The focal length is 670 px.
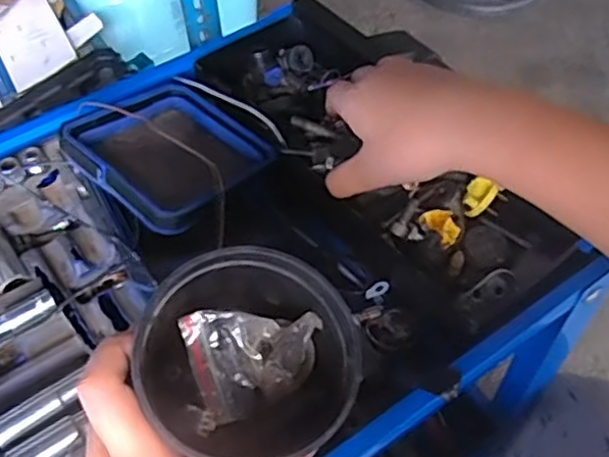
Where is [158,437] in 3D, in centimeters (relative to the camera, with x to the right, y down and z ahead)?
(-6.3, 9.1, 29.3)

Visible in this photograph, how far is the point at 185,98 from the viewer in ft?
1.672

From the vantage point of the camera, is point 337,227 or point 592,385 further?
point 592,385

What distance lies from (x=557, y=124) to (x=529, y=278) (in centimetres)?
13.2

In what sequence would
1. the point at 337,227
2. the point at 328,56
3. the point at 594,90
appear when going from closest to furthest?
the point at 337,227 → the point at 328,56 → the point at 594,90

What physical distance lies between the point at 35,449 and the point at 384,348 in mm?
212

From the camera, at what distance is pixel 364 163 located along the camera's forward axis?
414 millimetres

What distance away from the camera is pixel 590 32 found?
64.73 inches

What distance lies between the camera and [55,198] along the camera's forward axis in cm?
48.6

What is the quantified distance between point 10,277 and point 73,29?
825 millimetres

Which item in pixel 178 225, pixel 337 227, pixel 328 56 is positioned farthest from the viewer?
pixel 328 56

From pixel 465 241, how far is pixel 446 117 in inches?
4.13

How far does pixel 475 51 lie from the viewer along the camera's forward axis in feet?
5.110

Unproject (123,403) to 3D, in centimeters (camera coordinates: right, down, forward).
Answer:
(-7.8, 7.5, 29.0)

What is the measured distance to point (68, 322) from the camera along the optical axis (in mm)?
425

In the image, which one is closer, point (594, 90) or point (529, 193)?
point (529, 193)

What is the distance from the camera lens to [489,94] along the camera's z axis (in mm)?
357

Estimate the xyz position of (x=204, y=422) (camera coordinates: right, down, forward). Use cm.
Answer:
(-4.8, 9.3, 32.4)

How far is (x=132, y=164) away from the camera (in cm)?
46.2

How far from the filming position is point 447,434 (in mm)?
669

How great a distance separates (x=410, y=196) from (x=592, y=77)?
130.8cm

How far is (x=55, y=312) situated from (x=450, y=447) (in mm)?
410

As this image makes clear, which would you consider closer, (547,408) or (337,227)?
(337,227)
